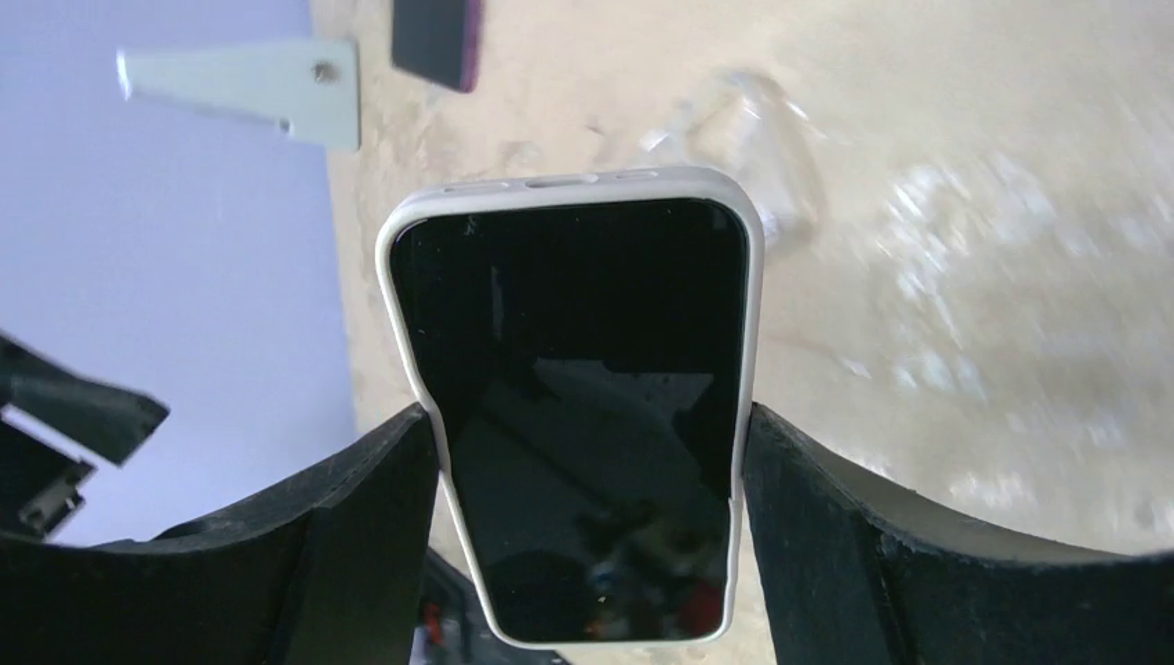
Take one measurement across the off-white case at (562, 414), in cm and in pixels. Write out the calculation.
True span ≈ 6.9 cm
Opposite edges: (432, 424), (751, 400)
Span in pixels = √((751 - 432)² + (424 - 400)²) = 320 px
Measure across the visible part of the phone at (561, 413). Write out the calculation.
True span ≈ 6.9 cm
Opposite edges: (432, 424), (751, 399)
Span in pixels = √((751 - 432)² + (424 - 399)²) = 320 px
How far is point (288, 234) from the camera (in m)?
0.788
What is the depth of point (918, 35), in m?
0.187
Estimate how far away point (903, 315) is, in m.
0.203
